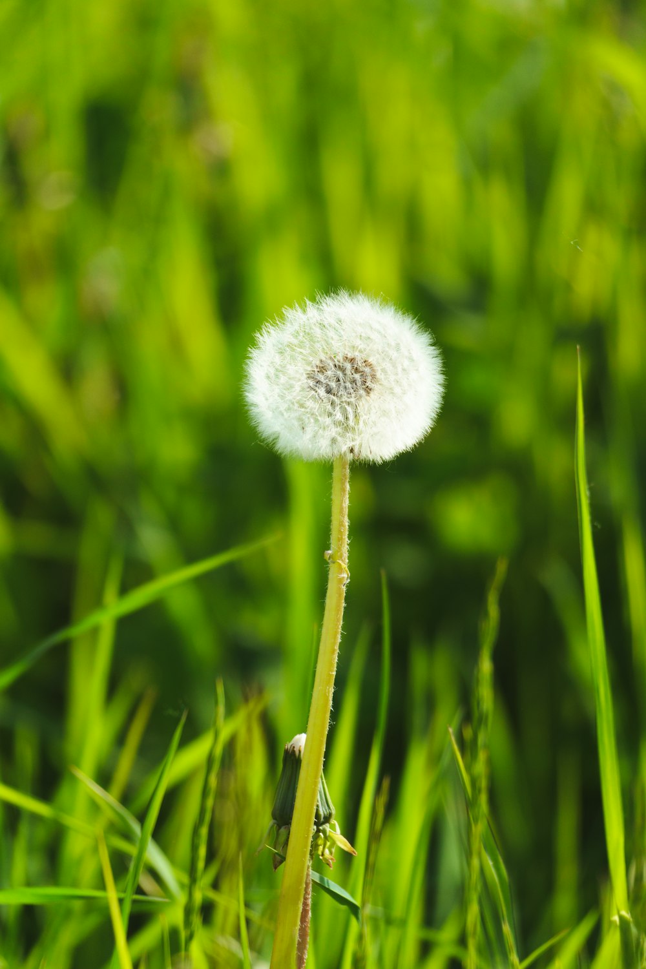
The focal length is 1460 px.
Input: Is the tall grass blade located at x=601, y=676 less than 60 centimeters away from where the picture was taken? Reply YES or NO.
Output: YES
Input: Is the dark seed center located at x=343, y=377 less than 24 centimeters away from where the picture was taken? Reply YES or NO.
Output: NO
Input: Is the spot at x=298, y=406 less than 20 centimeters away from where the picture was taken? Reply YES or NO.
Output: NO
Input: Is the dandelion seed located at x=343, y=381 less than 80 centimeters away from where the picture was taken? Reply YES or NO.
Output: YES
Input: Is the spot at x=367, y=383 less than 82 centimeters away from where the picture was taken? Reply YES or NO.
Output: YES
Input: Is the spot at x=386, y=398 less than 15 centimeters away from where the picture was taken? Reply YES or NO.
Output: NO
Input: i need the depth for the spot at x=285, y=369
A rough figure will do.
Output: 34 centimeters
